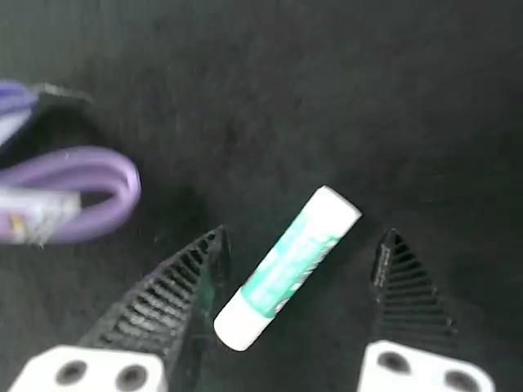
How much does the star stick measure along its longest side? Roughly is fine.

I can't spot any star stick.

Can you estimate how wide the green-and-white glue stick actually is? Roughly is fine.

Probably around 2 centimeters.

